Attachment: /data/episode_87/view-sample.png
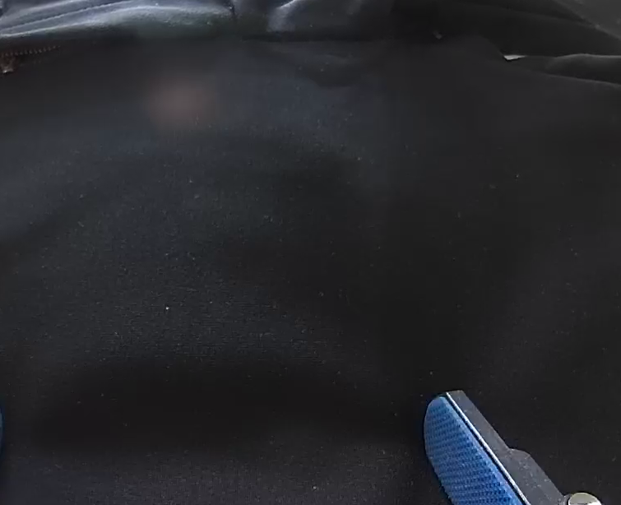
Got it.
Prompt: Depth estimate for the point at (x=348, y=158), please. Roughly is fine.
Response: 0.14m

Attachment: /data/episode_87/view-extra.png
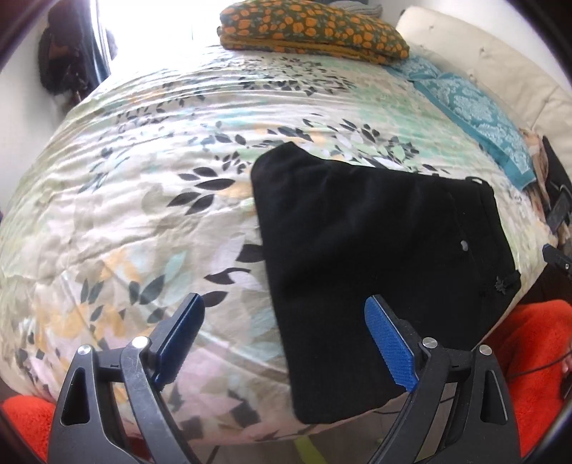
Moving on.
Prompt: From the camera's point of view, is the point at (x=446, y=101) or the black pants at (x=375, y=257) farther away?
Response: the point at (x=446, y=101)

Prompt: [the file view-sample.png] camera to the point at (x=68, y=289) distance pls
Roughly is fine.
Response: 0.11m

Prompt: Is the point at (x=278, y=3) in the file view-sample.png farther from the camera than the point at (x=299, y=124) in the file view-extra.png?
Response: no

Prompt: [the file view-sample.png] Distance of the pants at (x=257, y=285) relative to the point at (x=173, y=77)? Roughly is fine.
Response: 0.09m

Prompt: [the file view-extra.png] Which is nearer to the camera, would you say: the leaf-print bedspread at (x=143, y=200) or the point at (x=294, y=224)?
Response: the point at (x=294, y=224)

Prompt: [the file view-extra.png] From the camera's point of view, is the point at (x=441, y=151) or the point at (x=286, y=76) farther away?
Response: the point at (x=286, y=76)

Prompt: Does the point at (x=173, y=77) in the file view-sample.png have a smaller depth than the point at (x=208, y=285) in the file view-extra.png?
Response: yes

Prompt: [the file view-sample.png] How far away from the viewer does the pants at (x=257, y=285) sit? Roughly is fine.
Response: 0.12m

